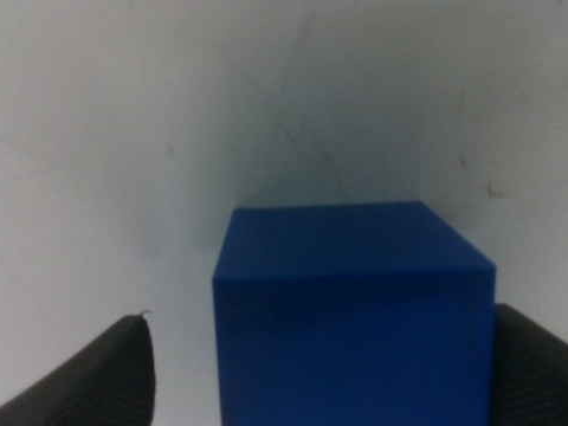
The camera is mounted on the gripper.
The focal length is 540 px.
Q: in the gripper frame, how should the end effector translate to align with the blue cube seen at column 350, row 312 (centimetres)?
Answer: 0.6 centimetres to the right, then 1.9 centimetres up
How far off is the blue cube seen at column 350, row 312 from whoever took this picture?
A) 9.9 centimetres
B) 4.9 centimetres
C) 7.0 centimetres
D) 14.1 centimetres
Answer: A
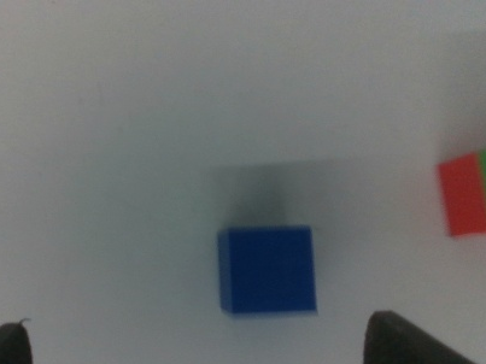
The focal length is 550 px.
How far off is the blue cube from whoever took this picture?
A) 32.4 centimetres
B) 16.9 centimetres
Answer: A
